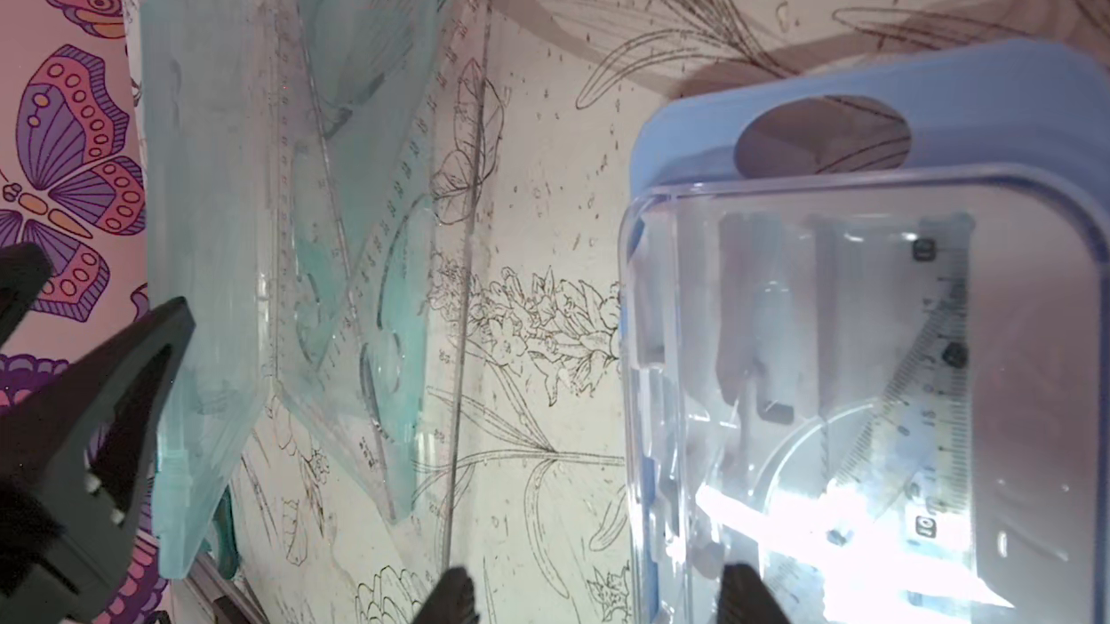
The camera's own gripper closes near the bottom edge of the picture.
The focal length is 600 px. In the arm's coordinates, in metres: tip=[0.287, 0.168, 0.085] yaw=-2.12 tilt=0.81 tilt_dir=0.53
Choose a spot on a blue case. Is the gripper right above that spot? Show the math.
Blue case: pixel (873, 329)
Going straight down, the gripper lands at: (778, 469)
Offset right in the image ≈ 0.019 m
Offset up in the image ≈ 0.034 m
Image right, in the arm's axes = (cos(yaw), sin(yaw)) = (cos(-2.12), sin(-2.12)) = (-0.522, -0.853)
Image up, in the arm's axes = (-sin(yaw), cos(yaw)) = (0.853, -0.522)
Move = offset right × image right + offset up × image up = 0.019 × (-0.522, -0.853) + 0.034 × (0.853, -0.522) = (0.019, -0.034) m
New position = tip + move = (0.287, 0.168) + (0.019, -0.034) = (0.306, 0.134) m
Distance to move = √(0.019² + (-0.034)²) = 0.039 m
Lined up (within 0.02 m)? 0.039 ≥ 0.02, so no
